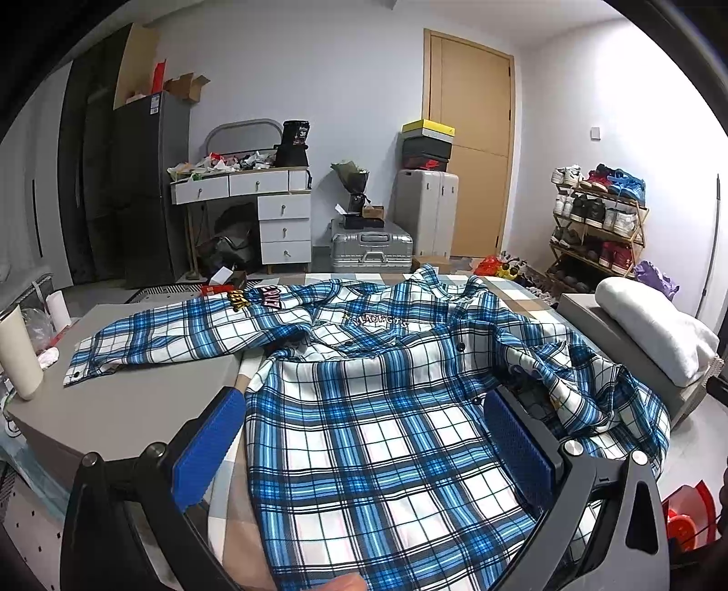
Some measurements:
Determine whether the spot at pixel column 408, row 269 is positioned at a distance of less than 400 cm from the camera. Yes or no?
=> Yes.
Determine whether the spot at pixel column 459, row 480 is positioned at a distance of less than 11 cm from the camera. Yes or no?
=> No.
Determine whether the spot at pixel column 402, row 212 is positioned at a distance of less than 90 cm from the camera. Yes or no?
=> No.
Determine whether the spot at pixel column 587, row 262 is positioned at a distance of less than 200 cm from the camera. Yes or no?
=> Yes.
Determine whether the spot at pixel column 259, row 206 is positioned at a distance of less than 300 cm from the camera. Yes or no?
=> Yes.
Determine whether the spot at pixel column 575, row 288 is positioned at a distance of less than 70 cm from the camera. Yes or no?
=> No.
